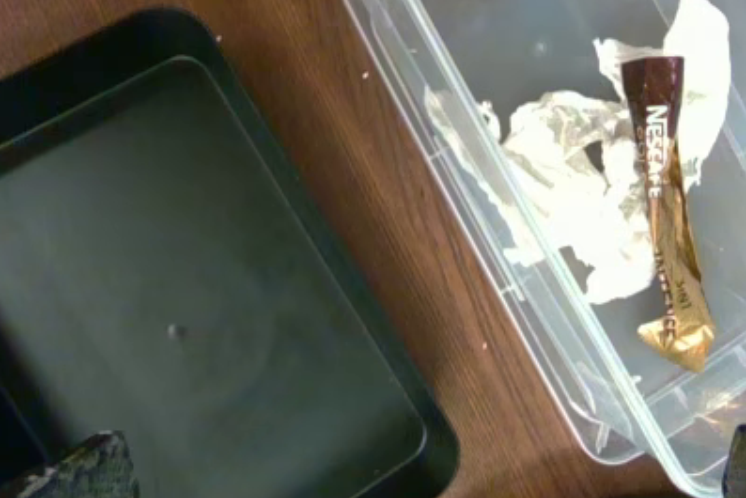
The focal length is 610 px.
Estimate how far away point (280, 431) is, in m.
0.321
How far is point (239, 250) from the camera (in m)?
0.322
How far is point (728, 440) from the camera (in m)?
0.299
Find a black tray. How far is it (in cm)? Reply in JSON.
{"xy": [102, 280], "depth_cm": 30.9}
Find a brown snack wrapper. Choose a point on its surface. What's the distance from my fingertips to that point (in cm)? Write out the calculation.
Where the fingertips would meet: pixel (429, 462), depth: about 9.5 cm
Brown snack wrapper: pixel (679, 335), depth: about 33.9 cm
Forward = object depth - fingertip depth = 33.9 - 9.5 = 24.4 cm
Right of the fingertips: about 13.6 cm
Down from the fingertips: about 1.6 cm
Distance = sqrt(forward^2 + right^2 + down^2) = sqrt(24.4^2 + 13.6^2 + 1.6^2) = 28.0 cm
